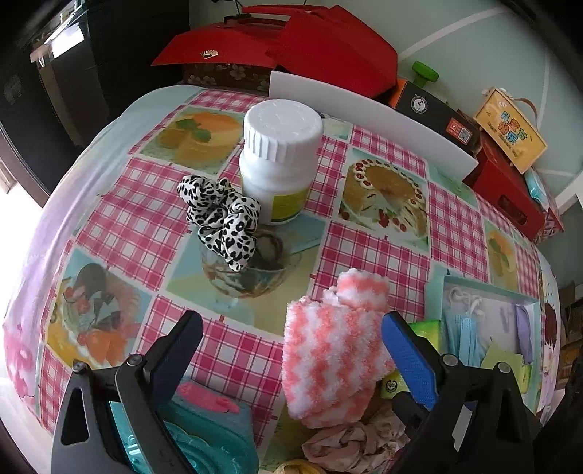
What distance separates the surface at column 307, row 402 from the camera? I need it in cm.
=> 11.0 centimeters
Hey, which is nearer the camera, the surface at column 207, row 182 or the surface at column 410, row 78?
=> the surface at column 207, row 182
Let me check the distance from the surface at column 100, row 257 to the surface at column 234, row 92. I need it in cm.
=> 29.9 centimeters
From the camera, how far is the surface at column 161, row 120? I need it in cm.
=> 23.5 centimeters
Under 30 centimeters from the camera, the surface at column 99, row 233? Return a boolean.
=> true
